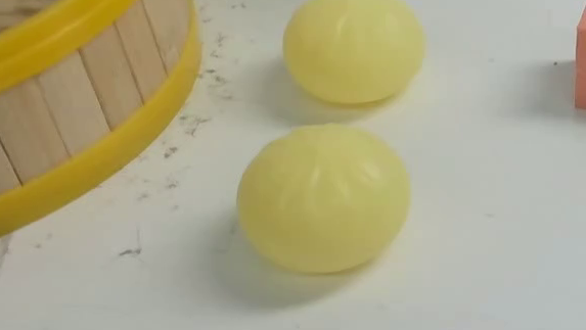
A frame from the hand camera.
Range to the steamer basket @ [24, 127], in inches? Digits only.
12.9
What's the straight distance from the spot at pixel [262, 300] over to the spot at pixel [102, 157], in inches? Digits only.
3.6
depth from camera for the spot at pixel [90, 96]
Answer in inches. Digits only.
13.3
